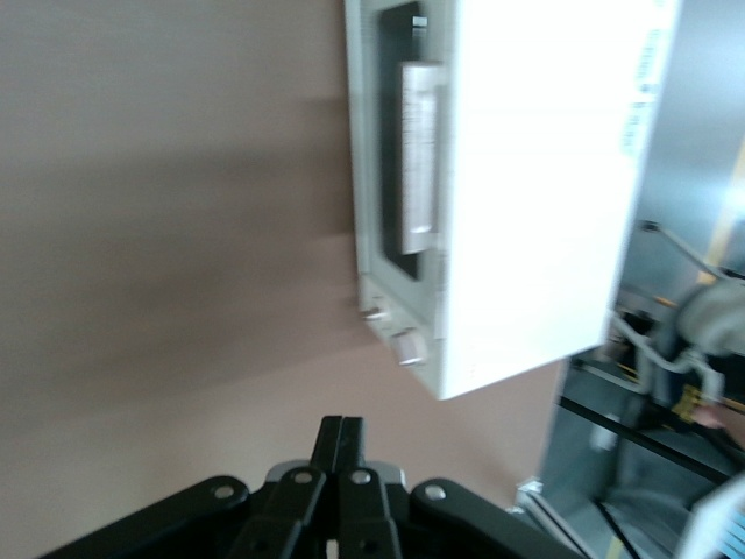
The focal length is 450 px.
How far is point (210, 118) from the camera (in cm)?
42.0
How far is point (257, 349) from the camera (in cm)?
53.3
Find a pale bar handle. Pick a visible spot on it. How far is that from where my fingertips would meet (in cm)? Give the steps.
Where the fingertips would meet: pixel (349, 434), depth ≈ 15.5 cm
Pale bar handle: pixel (420, 156), depth ≈ 31.5 cm
Ahead = object depth − fingertip depth = 31.5 − 15.5 = 16.0 cm
Right of the fingertips ≈ 4.0 cm
Down from the fingertips ≈ -14.0 cm
Straight-line distance = √(ahead² + right² + down²) = √(16.0² + 4.0² + (-14.0)²) = 21.6 cm
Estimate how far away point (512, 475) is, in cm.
89.6
